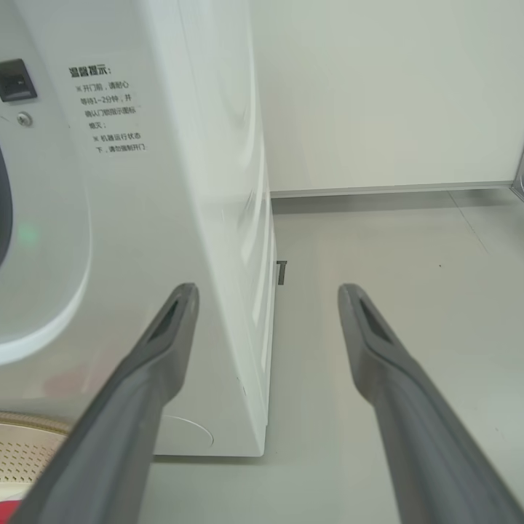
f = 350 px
Suppose a toy car drives from the washing machine at pixel <30, 179> straight to the photo's right side. Does it have to cross the middle of the photo?
Yes.

If the robot shifts sideways to the camera's left, does it go toward or away from the washing machine at pixel <30, 179>?
Toward.

If someone blew on the printed notice from the side facing away from the middle of the photo, which way would it drift in the image, left or right?
Right.

